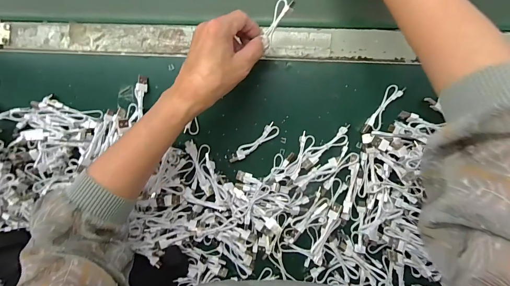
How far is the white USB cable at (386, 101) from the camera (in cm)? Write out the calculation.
Edge pixels: (396, 85), (364, 133)
Actual span ≈ 7.8 cm
Apparent span = √((396 - 364)² + (133 - 85)²) = 58 px
Focal length ≈ 300 px
Distance from the camera = focal length × actual span / apparent span = 300 × 7.8 / 58 = 40.3 cm
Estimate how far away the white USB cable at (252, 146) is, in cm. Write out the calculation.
Edge pixels: (229, 160), (277, 126)
Actual span ≈ 8.2 cm
Apparent span = √((277 - 229)² + (160 - 126)²) = 59 px
Distance from the camera = focal length × actual span / apparent span = 300 × 8.2 / 59 = 41.7 cm
